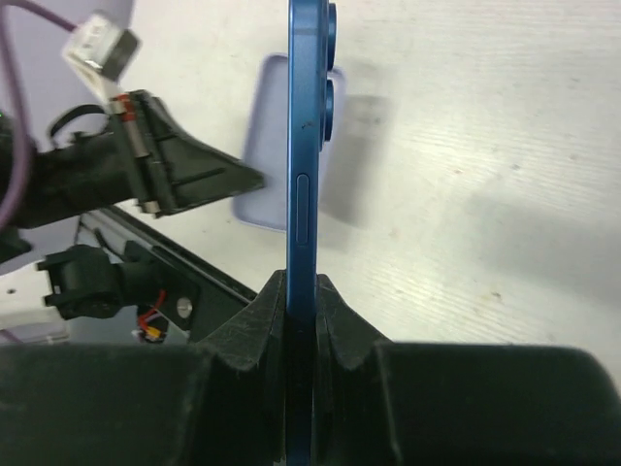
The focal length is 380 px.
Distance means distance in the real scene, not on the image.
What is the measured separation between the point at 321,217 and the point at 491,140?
0.17m

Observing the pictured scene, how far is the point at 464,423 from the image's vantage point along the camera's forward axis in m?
0.03

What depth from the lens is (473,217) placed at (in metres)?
0.31

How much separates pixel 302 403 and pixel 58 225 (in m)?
0.79

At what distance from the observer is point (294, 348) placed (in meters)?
0.10

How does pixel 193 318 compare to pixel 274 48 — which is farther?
pixel 193 318

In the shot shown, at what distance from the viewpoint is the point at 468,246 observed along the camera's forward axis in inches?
12.28

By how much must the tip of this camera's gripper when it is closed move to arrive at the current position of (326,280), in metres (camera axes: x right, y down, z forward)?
(0.009, -0.002, -0.016)

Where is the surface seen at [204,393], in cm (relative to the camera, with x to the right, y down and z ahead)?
(-0.9, 1.5, 3.4)

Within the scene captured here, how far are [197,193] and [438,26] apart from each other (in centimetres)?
25.4

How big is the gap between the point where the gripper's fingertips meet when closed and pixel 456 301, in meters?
0.21

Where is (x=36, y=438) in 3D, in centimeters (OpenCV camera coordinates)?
(-2.1, 1.6, 2.9)

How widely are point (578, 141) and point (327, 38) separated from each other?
259 millimetres

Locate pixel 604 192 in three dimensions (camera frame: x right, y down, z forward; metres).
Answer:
(0.203, -0.027, 0.259)

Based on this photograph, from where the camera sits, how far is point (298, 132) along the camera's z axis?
9.2 cm

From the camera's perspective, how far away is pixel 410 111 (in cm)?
34.4

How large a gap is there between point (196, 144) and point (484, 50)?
9.72 inches

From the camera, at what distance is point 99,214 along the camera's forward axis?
70.2 centimetres

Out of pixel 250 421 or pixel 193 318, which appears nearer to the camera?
pixel 250 421

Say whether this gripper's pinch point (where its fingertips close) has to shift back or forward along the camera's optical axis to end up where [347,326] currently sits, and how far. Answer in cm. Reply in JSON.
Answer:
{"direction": "back", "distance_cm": 6.0}

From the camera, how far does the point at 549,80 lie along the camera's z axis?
28.0cm

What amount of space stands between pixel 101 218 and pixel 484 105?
0.66m

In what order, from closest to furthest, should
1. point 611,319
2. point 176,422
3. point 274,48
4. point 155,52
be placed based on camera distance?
point 176,422, point 611,319, point 274,48, point 155,52

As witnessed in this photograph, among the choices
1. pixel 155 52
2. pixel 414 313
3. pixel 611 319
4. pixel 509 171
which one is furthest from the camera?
pixel 155 52

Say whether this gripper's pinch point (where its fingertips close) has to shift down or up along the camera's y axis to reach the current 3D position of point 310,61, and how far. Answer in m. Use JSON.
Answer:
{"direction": "up", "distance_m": 0.059}

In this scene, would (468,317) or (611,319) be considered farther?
(468,317)

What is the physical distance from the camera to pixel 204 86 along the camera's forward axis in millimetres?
526
